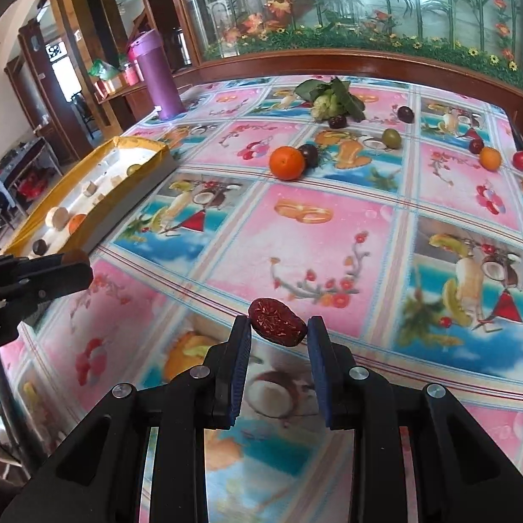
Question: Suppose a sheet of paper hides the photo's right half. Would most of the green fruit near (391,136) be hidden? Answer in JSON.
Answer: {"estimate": "yes"}

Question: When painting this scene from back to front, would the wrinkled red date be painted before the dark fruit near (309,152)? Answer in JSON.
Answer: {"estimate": "no"}

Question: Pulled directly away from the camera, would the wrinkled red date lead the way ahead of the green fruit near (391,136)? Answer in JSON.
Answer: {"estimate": "no"}

